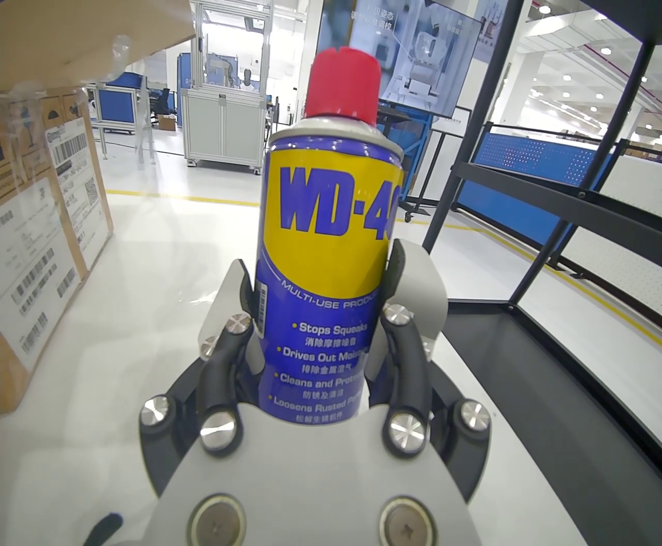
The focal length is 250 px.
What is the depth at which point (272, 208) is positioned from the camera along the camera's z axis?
93 millimetres

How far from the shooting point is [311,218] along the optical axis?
8.7 cm

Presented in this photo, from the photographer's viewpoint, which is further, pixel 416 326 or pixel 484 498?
pixel 484 498

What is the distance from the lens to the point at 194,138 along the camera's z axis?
10.519 ft

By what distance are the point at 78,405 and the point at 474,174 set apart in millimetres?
581

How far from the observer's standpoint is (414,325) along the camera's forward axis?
8.2cm

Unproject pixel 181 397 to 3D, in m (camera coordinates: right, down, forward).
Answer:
(-0.042, 0.041, 0.072)

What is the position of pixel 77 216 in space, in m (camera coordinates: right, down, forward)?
(-0.229, -0.041, 0.218)

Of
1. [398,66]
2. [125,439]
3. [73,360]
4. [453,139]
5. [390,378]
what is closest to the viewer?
[390,378]

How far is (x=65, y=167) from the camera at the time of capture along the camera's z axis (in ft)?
0.64

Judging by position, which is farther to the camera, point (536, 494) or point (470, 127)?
point (470, 127)

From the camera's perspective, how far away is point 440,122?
10.033 feet

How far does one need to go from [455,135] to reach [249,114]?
2.74 m

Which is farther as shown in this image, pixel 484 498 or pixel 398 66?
pixel 398 66

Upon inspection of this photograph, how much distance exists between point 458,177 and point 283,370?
0.51 m

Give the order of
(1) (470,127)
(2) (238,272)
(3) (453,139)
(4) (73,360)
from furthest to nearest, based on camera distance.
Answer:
(3) (453,139) → (1) (470,127) → (4) (73,360) → (2) (238,272)

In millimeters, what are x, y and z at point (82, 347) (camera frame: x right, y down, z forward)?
(-182, 66, 175)

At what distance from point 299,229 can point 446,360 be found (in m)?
0.22

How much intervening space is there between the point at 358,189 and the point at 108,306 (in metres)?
0.25

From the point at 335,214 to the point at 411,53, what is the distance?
3.24 meters

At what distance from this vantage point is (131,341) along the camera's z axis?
0.614ft

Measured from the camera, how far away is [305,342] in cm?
9.6

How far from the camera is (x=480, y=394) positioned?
0.683 ft
